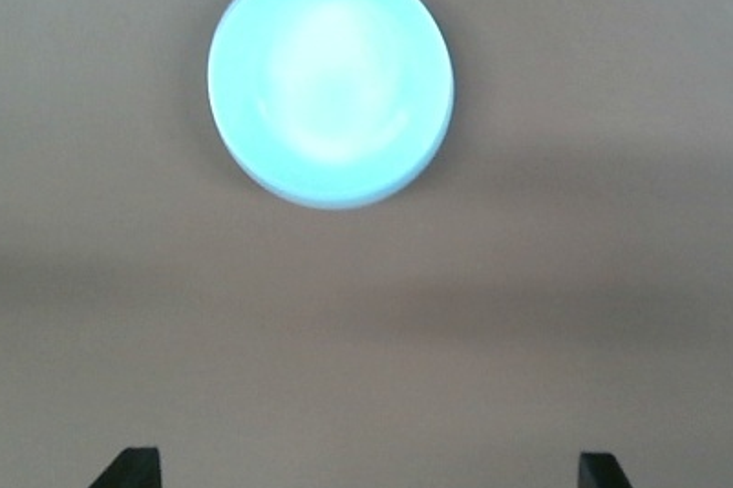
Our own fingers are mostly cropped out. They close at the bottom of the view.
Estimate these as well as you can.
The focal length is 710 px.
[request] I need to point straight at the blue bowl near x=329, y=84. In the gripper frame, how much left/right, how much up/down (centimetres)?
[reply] 3.8 centimetres left, 10.2 centimetres up
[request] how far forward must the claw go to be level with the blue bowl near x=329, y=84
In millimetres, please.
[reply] 236 millimetres
